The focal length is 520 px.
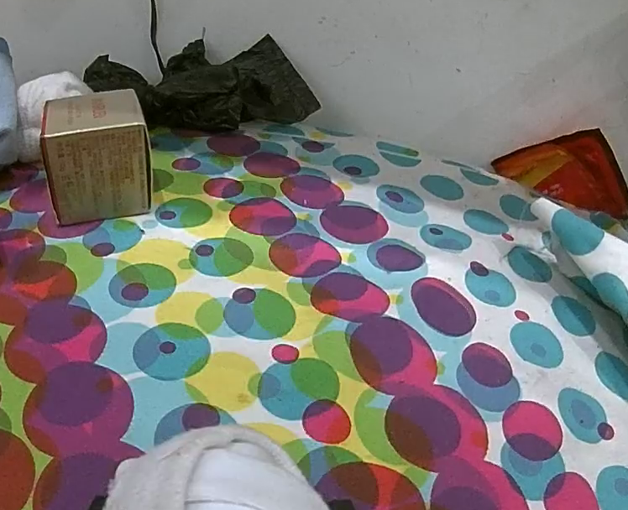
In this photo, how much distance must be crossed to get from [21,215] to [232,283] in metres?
0.11

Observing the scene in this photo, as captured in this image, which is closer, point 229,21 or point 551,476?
point 551,476

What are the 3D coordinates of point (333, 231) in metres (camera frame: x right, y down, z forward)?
(0.009, -0.010, 0.225)

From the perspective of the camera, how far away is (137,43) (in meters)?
0.30

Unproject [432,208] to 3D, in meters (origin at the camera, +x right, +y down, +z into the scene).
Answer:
(0.060, -0.025, 0.257)

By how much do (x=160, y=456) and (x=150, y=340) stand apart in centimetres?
7.7

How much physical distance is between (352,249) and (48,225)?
0.431 feet

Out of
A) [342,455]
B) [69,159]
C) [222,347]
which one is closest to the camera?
[342,455]

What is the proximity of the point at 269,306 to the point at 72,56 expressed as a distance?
0.25 metres

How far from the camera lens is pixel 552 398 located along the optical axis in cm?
16.9

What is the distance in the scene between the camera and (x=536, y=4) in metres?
0.25

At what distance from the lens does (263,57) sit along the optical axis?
0.29 meters

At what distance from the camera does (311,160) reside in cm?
27.6

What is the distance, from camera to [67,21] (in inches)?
11.48

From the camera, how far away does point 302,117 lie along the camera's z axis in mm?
289

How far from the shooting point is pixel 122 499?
0.08 meters

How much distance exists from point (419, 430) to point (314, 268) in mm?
78

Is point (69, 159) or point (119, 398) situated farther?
point (69, 159)

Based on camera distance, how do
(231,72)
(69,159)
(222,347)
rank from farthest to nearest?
(231,72) > (69,159) > (222,347)

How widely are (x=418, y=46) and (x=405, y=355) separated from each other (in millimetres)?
189

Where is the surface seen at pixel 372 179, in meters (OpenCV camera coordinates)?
(0.031, -0.040, 0.270)

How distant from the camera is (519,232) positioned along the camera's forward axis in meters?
0.26
